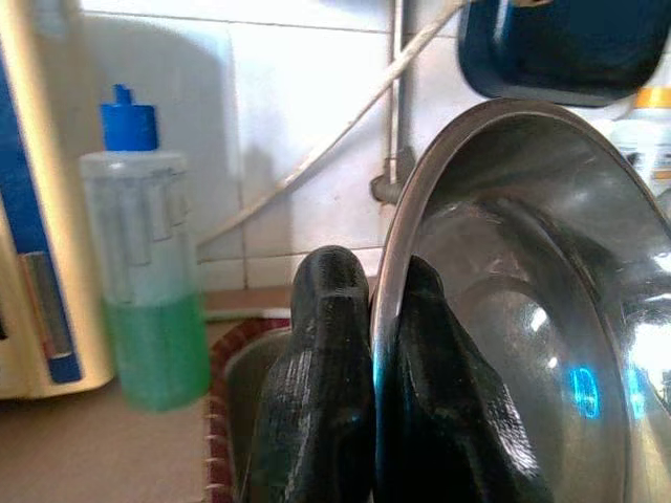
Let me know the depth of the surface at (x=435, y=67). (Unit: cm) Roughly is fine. about 46 cm
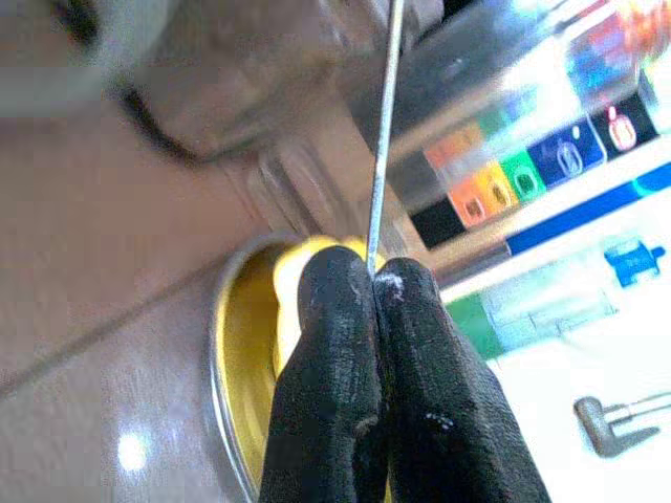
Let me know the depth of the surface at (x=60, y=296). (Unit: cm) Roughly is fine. about 13 cm
